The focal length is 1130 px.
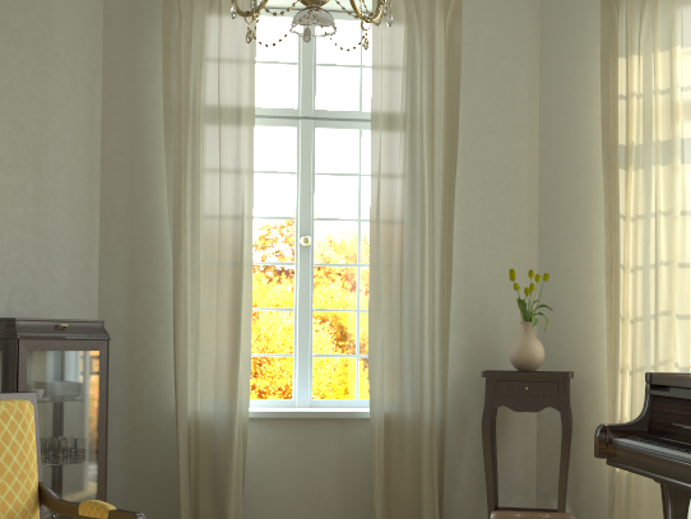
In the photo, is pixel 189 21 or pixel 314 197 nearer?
pixel 189 21

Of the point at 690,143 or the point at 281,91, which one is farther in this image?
the point at 281,91

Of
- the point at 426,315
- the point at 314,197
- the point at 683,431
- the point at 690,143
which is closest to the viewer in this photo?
the point at 683,431

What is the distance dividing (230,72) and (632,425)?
3.13 metres

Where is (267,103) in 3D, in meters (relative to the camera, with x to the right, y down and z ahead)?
(-0.50, -0.98, 7.24)

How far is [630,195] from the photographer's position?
6.55 meters

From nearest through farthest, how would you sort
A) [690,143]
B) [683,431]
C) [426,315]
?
[683,431] < [690,143] < [426,315]

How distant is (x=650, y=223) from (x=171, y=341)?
2.88 m

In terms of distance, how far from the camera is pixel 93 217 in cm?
672

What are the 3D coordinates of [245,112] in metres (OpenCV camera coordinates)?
(-0.59, -0.86, 6.73)

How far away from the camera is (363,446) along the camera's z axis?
22.5 ft

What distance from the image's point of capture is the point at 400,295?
266 inches

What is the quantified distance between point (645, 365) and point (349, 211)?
2.10 meters

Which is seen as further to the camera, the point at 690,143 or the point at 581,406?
the point at 581,406

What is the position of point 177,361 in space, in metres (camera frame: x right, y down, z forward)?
(-0.97, 0.59, 6.52)

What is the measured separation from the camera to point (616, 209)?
662cm

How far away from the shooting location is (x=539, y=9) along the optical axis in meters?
7.18

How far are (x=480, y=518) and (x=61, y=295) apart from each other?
2.86m

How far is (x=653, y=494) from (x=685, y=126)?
2078 mm

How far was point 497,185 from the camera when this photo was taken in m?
7.07

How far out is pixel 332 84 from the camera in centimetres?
731

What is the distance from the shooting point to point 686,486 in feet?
14.3

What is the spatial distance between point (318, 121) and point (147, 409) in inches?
83.1
